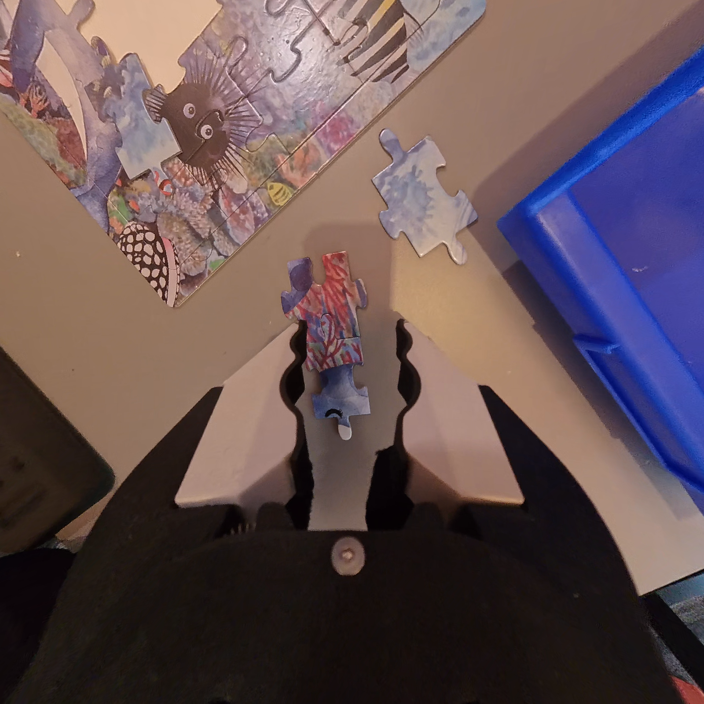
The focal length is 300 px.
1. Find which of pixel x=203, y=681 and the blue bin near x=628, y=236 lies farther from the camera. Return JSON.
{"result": "blue bin near x=628, y=236"}
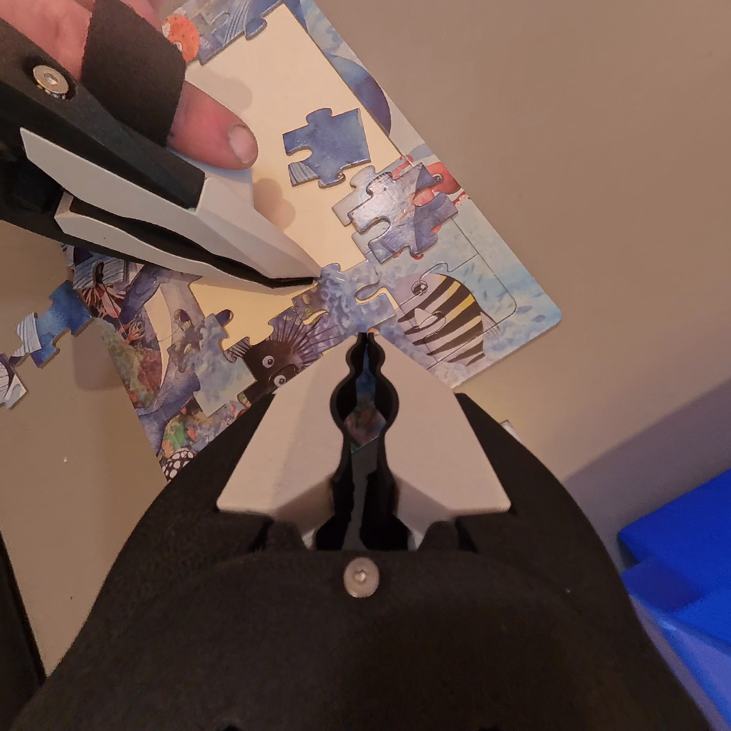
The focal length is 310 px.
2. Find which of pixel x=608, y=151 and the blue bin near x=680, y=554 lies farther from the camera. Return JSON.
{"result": "pixel x=608, y=151"}
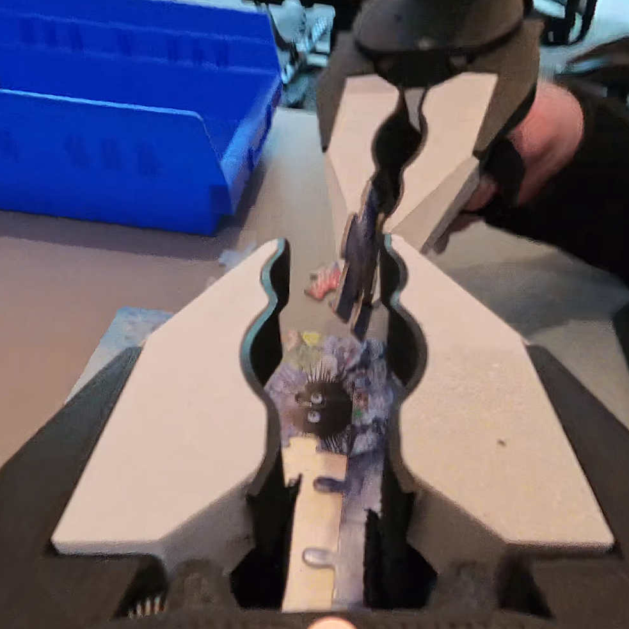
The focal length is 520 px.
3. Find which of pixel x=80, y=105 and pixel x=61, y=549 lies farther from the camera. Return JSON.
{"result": "pixel x=80, y=105"}
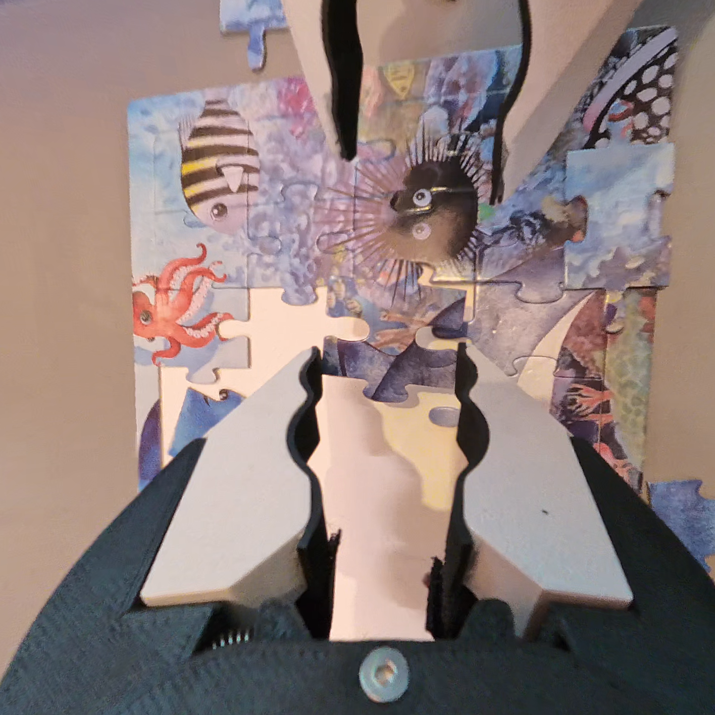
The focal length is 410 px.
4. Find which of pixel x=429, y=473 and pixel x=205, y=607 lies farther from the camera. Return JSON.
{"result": "pixel x=429, y=473"}
